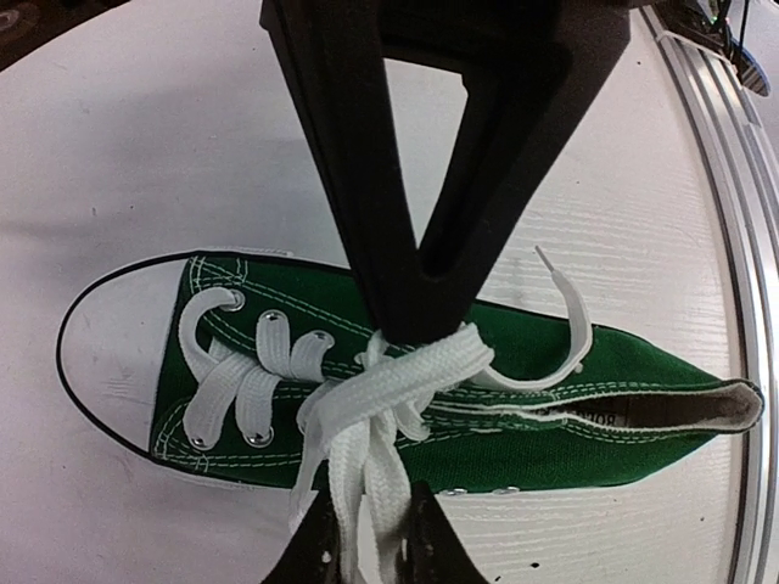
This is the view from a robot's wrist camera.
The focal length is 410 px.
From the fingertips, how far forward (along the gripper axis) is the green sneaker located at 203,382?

2.8 centimetres

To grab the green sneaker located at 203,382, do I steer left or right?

Left

